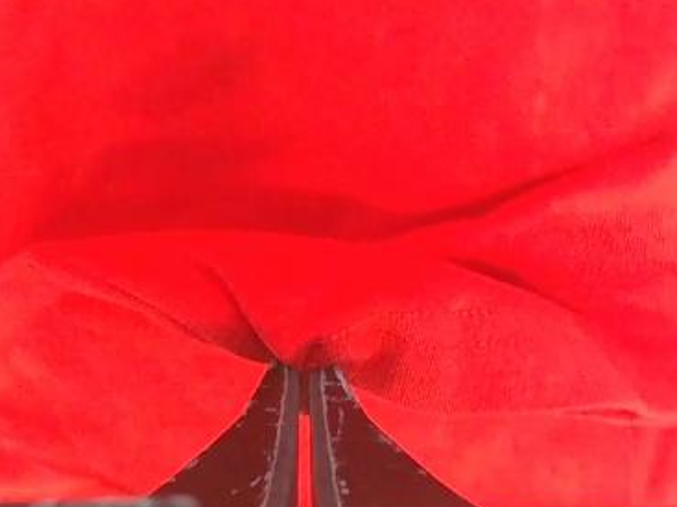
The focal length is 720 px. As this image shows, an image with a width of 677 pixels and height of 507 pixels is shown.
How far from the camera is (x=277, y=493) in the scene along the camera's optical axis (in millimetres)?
80

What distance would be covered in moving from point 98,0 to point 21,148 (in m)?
0.038

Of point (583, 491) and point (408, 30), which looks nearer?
point (408, 30)

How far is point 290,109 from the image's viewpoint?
0.166 m

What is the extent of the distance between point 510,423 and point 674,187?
0.251 feet

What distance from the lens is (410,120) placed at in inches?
6.66

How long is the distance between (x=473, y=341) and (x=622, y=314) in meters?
0.047

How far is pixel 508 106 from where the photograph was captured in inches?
6.67

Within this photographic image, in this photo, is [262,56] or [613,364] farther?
[613,364]

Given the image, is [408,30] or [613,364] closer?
[408,30]

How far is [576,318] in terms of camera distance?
0.604 ft

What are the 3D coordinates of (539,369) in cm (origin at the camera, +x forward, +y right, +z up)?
(17.3, 4.8, -2.8)

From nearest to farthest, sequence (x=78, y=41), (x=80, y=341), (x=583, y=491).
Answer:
(x=78, y=41)
(x=80, y=341)
(x=583, y=491)

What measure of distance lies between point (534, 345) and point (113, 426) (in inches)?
4.34

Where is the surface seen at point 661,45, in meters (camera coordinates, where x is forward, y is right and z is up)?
(0.169, 0.073, 0.047)

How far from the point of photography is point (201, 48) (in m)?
0.160

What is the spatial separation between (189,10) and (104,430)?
10.8cm

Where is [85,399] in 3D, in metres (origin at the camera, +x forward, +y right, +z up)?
(0.184, -0.066, -0.038)

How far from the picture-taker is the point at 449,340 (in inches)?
6.45

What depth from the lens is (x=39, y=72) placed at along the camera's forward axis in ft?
0.522

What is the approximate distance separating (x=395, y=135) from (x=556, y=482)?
0.114 meters

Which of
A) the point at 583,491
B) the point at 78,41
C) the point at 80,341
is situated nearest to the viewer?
the point at 78,41

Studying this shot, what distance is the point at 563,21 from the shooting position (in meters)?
0.165
